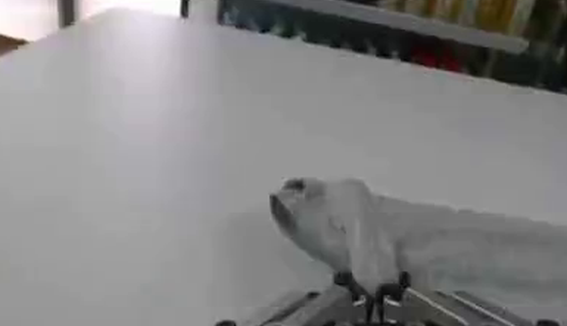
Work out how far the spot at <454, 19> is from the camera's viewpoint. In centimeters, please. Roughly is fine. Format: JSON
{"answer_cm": 129}
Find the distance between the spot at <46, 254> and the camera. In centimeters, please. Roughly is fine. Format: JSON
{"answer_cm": 22}
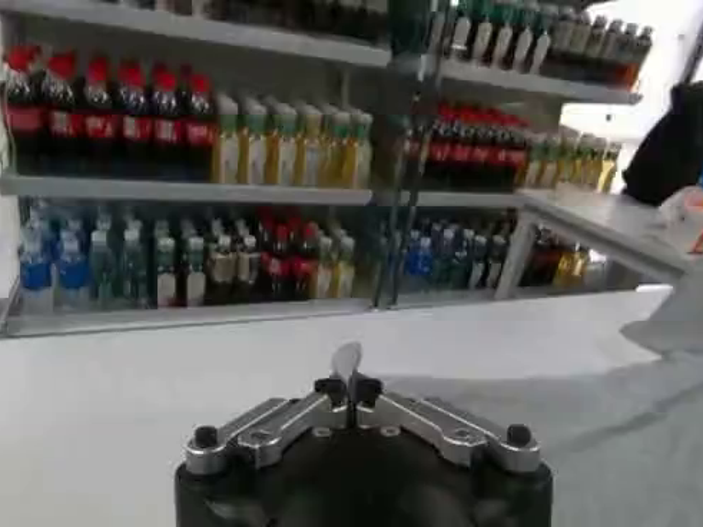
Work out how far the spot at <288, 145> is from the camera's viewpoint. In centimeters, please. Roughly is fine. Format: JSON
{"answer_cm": 119}
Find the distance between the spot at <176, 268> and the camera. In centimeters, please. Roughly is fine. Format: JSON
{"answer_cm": 120}
